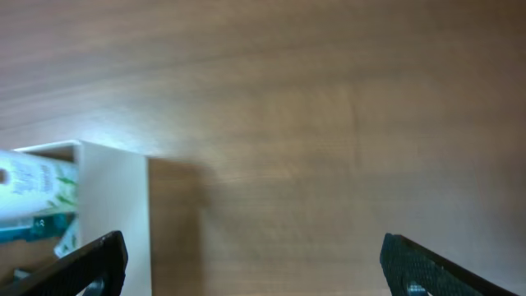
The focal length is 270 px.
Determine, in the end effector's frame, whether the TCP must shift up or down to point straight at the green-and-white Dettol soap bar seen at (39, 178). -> Down.
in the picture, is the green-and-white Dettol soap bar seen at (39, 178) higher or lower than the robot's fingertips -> Higher.
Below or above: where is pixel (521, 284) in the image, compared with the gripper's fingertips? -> Below.
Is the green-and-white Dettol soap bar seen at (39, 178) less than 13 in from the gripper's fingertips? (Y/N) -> Y.
